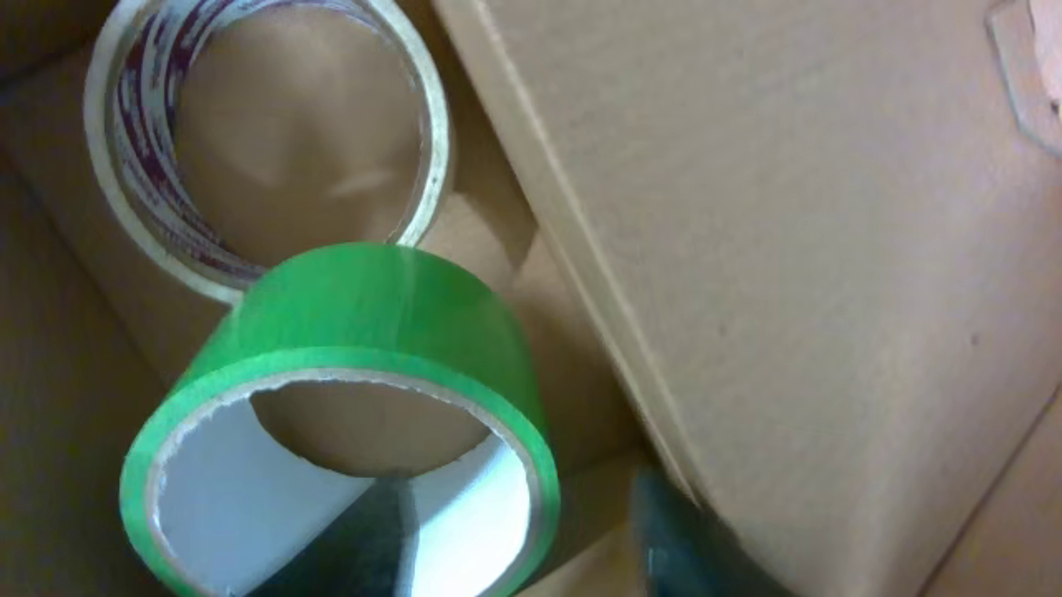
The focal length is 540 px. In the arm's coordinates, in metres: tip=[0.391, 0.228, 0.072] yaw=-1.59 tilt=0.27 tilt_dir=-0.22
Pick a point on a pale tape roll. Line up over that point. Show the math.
Pale tape roll: pixel (156, 32)
Going straight down, the gripper lands at: (513, 368)
Error right in the image ≈ -0.094 m
Error up in the image ≈ 0.096 m
Image right, in the arm's axes = (cos(yaw), sin(yaw)) = (cos(-1.59), sin(-1.59)) = (-0.019, -1.000)
Image up, in the arm's axes = (-sin(yaw), cos(yaw)) = (1.000, -0.019)
Move = error right · image right + error up · image up = -0.094 · (-0.019, -1.000) + 0.096 · (1.000, -0.019) = (0.098, 0.092) m
New position = tip + move = (0.391, 0.228) + (0.098, 0.092) = (0.489, 0.320) m
Distance to move = √(0.098² + 0.092²) = 0.134 m
Already lined up (within 0.02 m)? 0.134 ≥ 0.02, so no
